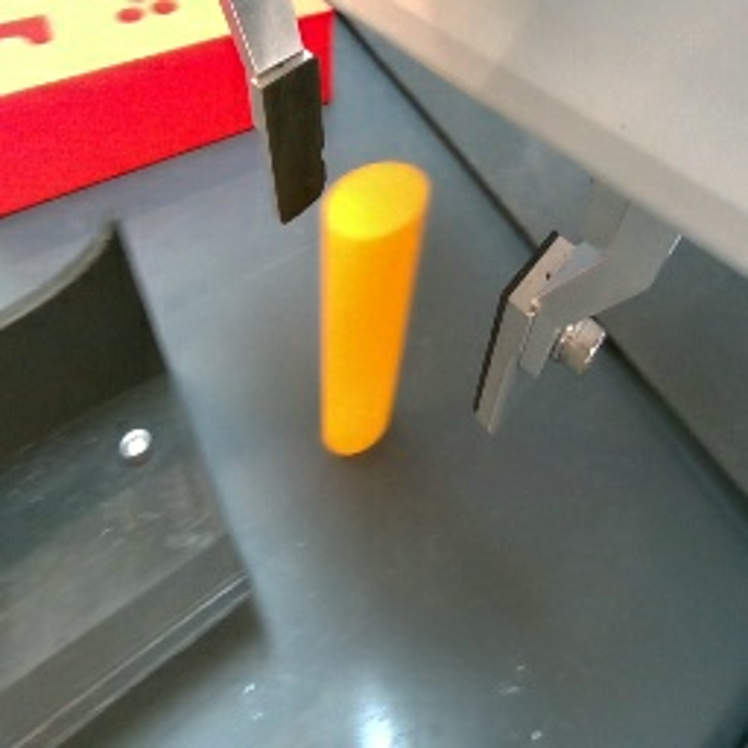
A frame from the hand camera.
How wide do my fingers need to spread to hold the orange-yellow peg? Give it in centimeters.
Around 2.9 centimeters across.

